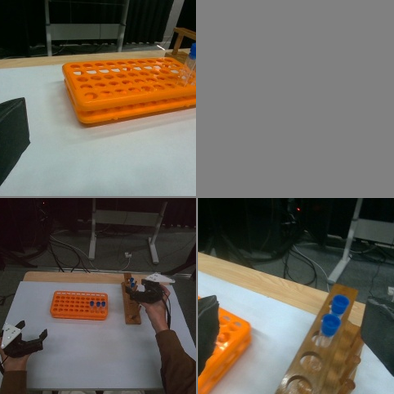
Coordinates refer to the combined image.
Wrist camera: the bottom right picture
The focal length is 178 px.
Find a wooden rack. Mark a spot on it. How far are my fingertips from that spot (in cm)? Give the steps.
Where the fingertips would meet: pixel (286, 306), depth ~ 11.2 cm
Wooden rack: pixel (321, 361), depth ~ 17.7 cm
Forward = object depth - fingertip depth = 17.7 - 11.2 = 6.5 cm
Right of the fingertips ~ 4.1 cm
Down from the fingertips ~ 5.9 cm
Straight-line distance = sqrt(forward**2 + right**2 + down**2) = sqrt(6.5**2 + 4.1**2 + 5.9**2) = 9.7 cm
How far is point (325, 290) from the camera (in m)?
1.370
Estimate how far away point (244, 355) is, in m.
0.276
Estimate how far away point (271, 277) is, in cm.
46.4
